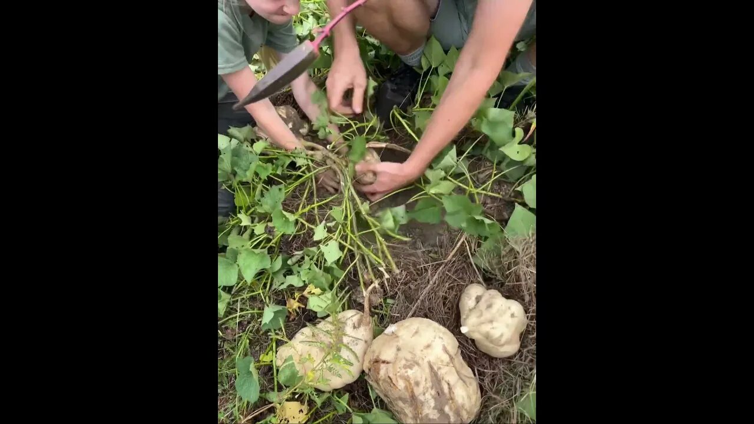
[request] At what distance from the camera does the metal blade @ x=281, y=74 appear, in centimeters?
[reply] 72.3 centimetres
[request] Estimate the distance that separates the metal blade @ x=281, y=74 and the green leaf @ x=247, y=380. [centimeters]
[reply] 59.5 centimetres
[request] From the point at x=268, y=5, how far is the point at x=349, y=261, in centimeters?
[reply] 54.7 centimetres
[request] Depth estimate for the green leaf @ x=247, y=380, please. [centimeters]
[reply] 92.6 centimetres
